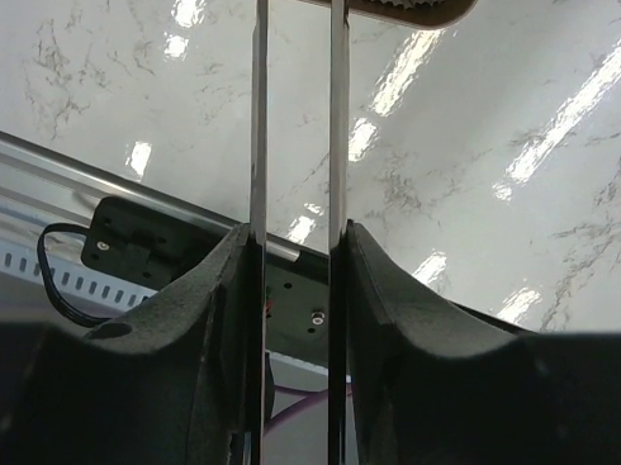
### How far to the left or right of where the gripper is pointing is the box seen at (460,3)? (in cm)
right: 7

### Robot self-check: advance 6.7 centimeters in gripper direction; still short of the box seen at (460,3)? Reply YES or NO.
YES

